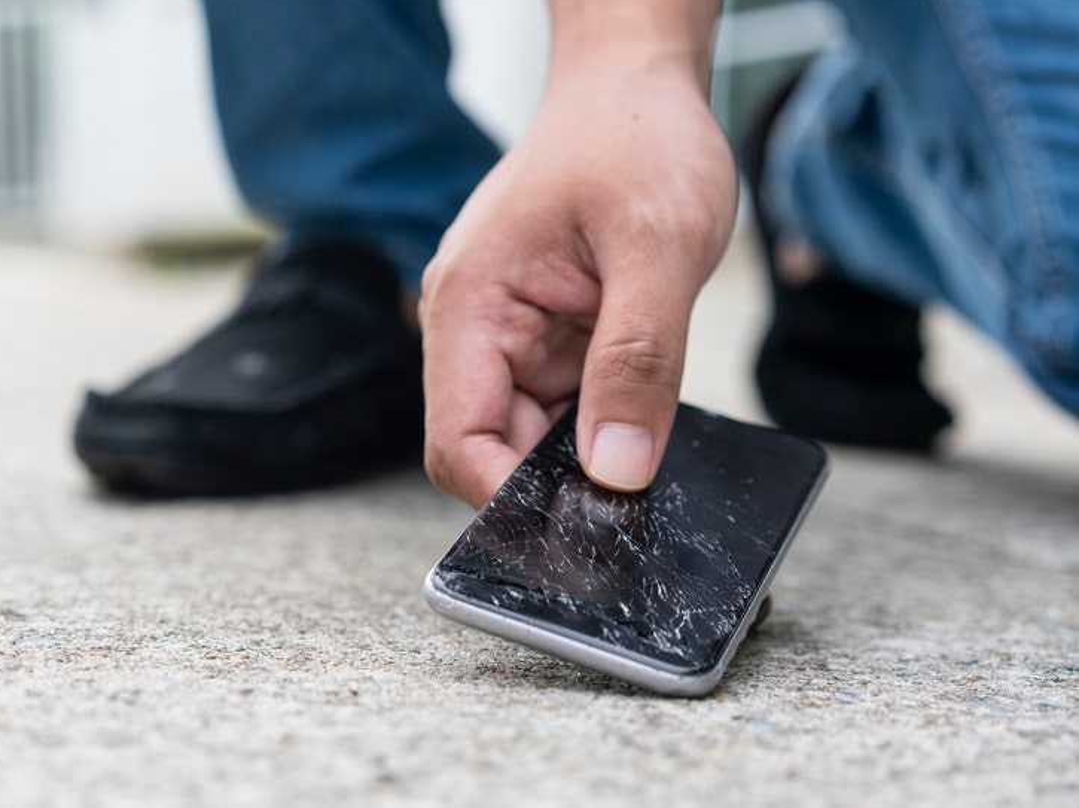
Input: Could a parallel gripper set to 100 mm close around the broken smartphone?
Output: Yes.
